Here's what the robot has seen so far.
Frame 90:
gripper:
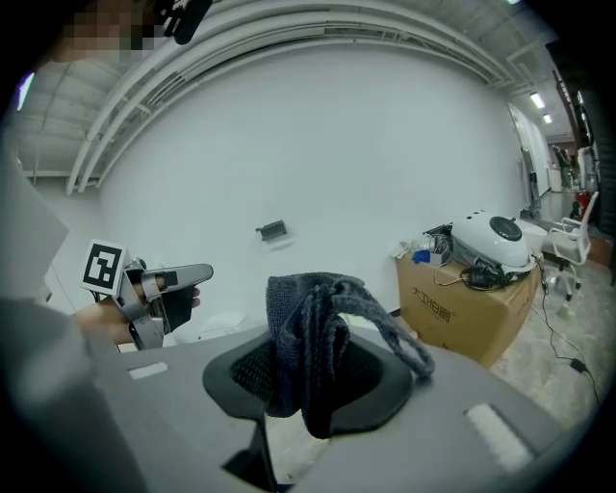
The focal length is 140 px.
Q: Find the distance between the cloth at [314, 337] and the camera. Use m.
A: about 0.074 m
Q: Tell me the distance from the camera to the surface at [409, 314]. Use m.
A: about 0.986 m
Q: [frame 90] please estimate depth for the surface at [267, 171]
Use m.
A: about 0.893 m
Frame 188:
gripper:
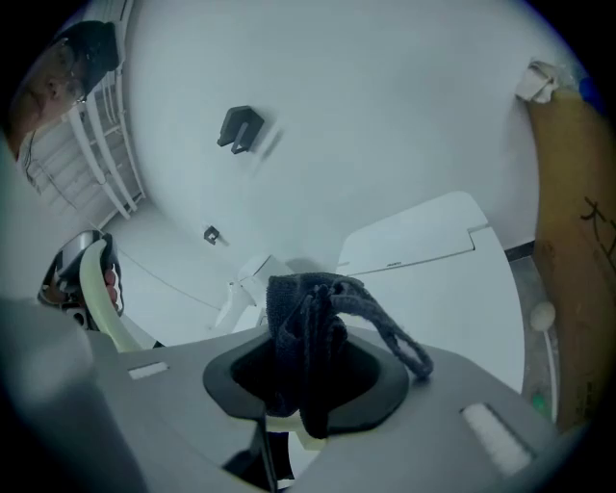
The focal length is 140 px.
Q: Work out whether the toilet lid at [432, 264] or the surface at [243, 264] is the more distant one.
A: the surface at [243, 264]
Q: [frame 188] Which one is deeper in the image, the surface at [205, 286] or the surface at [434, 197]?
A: the surface at [205, 286]
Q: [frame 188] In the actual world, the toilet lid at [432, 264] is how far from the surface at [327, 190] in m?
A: about 0.446 m
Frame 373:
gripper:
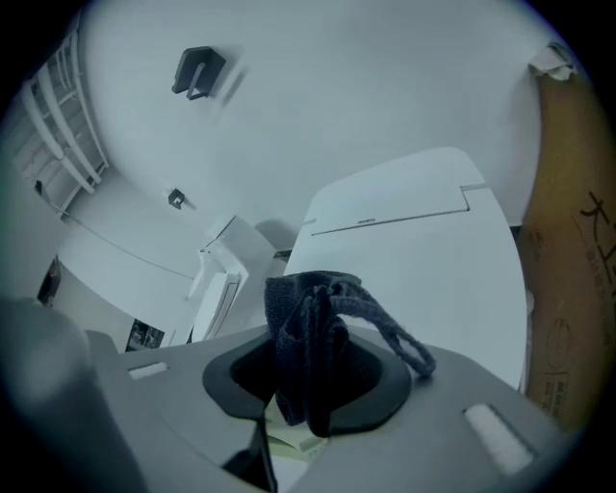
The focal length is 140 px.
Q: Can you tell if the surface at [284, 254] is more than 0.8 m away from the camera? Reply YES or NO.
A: YES
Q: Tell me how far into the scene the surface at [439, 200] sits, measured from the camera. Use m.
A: about 0.174 m
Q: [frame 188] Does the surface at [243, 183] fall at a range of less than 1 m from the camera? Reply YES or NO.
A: YES
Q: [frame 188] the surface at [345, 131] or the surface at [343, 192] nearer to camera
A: the surface at [345, 131]
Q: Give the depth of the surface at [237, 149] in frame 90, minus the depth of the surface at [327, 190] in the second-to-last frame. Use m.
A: 0.298 m
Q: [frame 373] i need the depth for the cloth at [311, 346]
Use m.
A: about 0.073 m
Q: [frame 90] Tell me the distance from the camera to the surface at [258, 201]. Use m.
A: about 0.939 m
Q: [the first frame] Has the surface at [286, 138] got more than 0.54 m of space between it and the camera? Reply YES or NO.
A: YES
